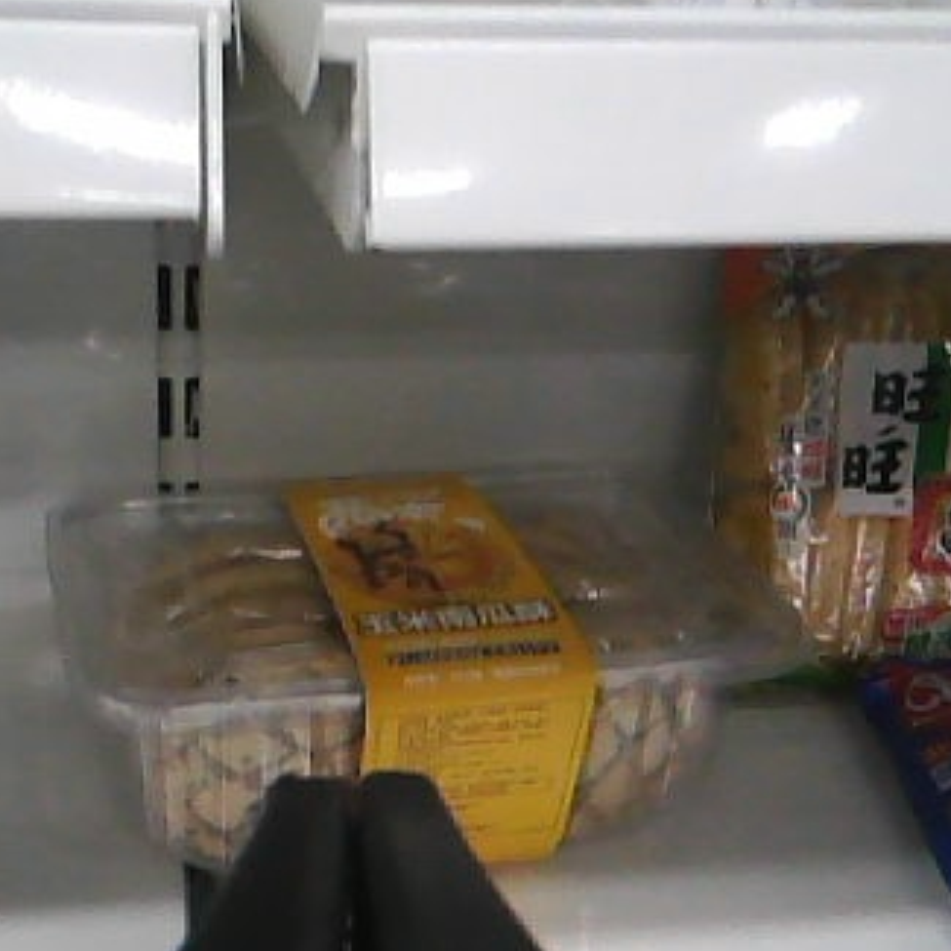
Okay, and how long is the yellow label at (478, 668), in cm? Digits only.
14.4
